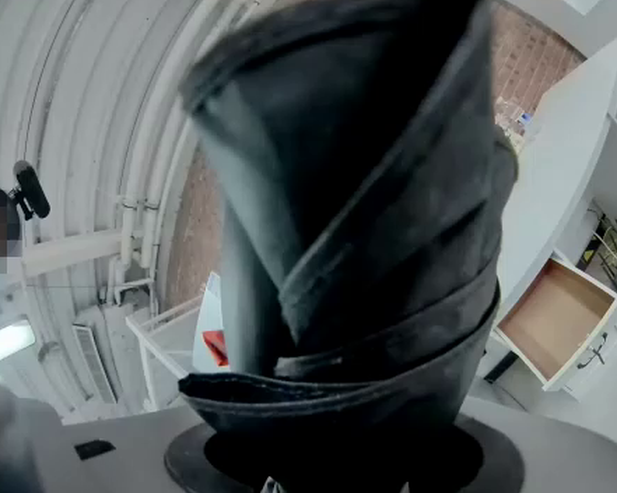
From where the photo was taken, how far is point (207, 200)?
1.39 meters

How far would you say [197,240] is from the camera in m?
1.46

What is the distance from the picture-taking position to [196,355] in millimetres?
753

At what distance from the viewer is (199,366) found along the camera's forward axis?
760 mm

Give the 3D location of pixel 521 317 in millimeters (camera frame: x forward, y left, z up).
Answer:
(435, -656, -201)

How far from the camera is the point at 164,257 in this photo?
5.310 feet

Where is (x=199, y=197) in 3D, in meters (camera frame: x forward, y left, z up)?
(1.411, 0.747, 0.345)

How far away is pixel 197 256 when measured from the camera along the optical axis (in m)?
1.48

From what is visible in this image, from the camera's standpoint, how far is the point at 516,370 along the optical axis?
2.267 feet

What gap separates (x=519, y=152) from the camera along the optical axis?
2.060 feet

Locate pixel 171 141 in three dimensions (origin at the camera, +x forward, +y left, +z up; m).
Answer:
(1.170, 0.839, 0.650)

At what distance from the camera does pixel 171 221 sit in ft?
5.00
